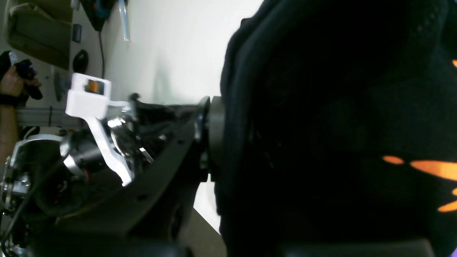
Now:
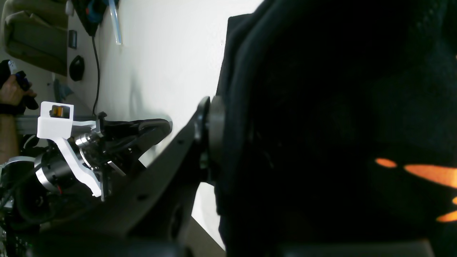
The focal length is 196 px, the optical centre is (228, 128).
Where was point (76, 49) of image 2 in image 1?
[80, 43]
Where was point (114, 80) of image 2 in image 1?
[120, 76]
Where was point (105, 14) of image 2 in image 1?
[112, 10]
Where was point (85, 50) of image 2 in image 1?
[90, 45]
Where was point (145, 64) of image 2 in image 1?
[153, 61]
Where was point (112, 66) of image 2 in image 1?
[118, 62]
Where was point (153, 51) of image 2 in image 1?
[162, 48]
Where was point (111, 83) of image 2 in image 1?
[116, 78]
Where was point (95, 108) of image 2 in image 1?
hidden
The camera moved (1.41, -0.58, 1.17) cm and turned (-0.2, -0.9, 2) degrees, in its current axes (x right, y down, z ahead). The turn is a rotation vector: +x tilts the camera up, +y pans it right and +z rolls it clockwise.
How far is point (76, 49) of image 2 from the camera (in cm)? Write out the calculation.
In image 1: (80, 43)
Lens distortion: small
Without the rotation = (80, 43) rotated by (0.2, 0.9, -2) degrees = (82, 48)
Shift in x = 82 − 76 = 6 px, too small to triangulate
Depth ≈ 79.6 cm
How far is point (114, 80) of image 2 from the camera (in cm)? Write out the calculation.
In image 1: (120, 76)
Lens distortion: small
Without the rotation = (120, 76) rotated by (0.2, 0.9, -2) degrees = (122, 79)
Shift in x = 122 − 114 = 8 px, too small to triangulate
Depth ≈ 52.5 cm
